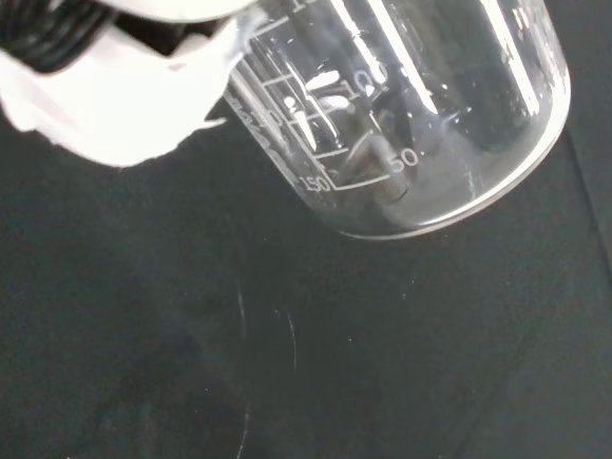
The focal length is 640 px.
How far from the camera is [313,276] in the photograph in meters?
0.340

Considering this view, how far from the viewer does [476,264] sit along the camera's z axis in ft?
1.445

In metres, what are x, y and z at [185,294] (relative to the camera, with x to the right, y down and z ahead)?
(-0.054, 0.029, 0.288)

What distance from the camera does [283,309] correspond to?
12.89 inches

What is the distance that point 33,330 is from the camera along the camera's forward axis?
0.244 metres

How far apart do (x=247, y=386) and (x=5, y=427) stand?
112 millimetres

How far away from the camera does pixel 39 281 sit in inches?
9.62

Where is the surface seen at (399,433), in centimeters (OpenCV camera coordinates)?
(5.7, 12.5, 39.7)

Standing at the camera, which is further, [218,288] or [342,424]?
[342,424]

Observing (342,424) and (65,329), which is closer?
(65,329)

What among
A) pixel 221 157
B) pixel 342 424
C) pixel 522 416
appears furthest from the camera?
pixel 522 416

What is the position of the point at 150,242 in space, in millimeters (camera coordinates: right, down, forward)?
(-66, 5, 274)

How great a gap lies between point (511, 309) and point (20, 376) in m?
0.346

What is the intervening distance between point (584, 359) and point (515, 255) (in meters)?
0.148

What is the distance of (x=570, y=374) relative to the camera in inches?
21.31

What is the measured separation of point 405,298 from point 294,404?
0.100 metres

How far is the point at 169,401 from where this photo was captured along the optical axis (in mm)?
286

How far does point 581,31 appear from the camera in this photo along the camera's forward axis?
51.5 centimetres

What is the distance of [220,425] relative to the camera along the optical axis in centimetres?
30.6

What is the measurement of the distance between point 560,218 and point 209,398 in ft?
1.104

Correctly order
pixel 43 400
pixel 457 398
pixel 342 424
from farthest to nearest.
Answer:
pixel 457 398 → pixel 342 424 → pixel 43 400

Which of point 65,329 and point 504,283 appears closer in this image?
point 65,329

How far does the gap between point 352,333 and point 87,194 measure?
0.173 meters
